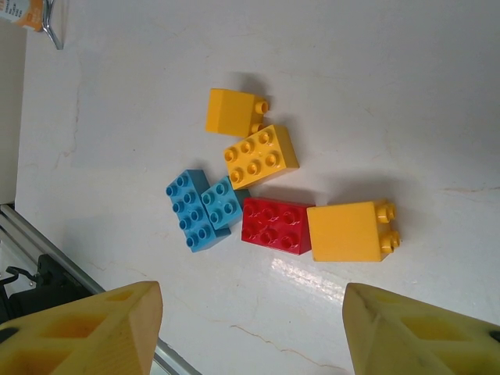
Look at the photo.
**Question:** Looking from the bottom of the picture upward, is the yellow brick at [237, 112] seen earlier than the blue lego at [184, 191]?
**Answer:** no

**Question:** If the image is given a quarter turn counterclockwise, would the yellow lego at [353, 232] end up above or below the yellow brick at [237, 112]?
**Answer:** above

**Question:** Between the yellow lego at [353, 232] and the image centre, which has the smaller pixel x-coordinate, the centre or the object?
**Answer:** the centre

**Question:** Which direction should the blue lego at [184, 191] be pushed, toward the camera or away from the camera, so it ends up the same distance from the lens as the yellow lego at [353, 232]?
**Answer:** toward the camera

